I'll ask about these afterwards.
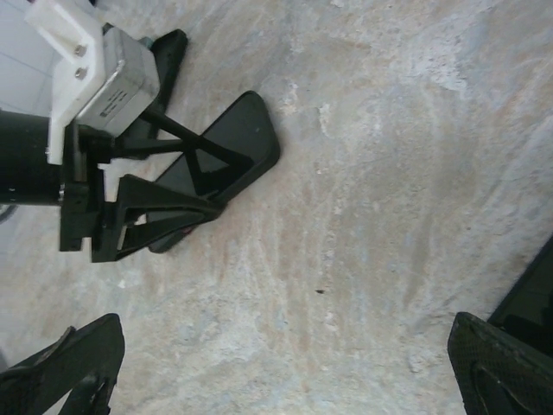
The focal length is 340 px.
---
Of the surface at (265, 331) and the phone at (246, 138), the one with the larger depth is the phone at (246, 138).
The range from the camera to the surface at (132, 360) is 28.1 cm.
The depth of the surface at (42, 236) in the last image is 49.7 cm.
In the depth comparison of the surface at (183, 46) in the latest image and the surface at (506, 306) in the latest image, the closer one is the surface at (506, 306) in the latest image.
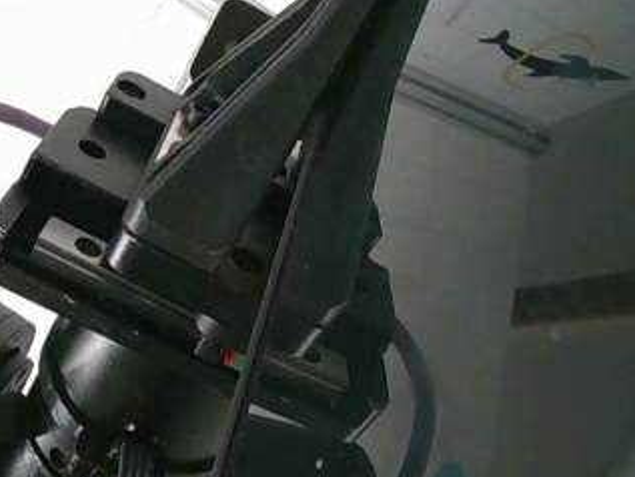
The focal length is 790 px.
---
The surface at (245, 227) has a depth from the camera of 14.8 cm.
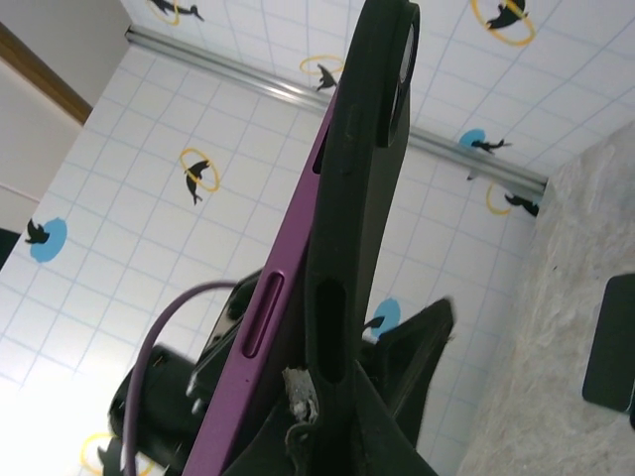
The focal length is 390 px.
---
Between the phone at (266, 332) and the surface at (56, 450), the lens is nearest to the phone at (266, 332).
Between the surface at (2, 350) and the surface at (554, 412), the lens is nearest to the surface at (554, 412).
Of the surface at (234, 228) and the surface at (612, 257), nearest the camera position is the surface at (612, 257).
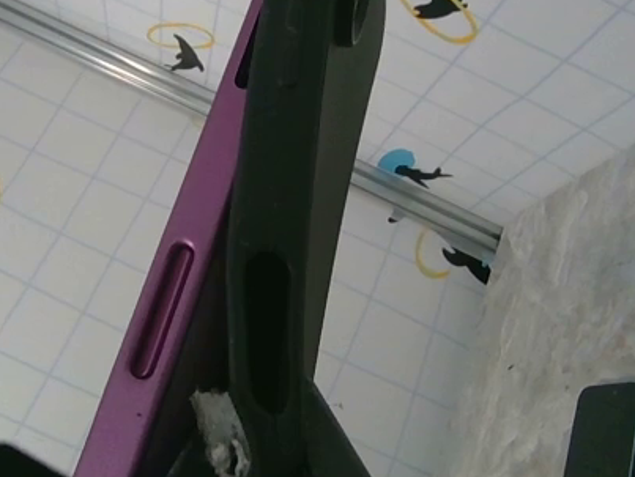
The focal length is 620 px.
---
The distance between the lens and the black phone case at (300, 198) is 6.8 cm.
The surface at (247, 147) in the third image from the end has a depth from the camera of 14.3 cm.
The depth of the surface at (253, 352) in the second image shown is 14.9 cm.
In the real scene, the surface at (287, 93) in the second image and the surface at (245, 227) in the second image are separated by 2.6 cm, point to point.
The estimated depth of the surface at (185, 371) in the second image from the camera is 16.0 cm.
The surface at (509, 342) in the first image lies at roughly 7.2 cm from the camera.
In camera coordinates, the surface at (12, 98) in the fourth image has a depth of 79.0 cm.
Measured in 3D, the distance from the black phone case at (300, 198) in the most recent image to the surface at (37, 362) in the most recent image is 74.0 cm.
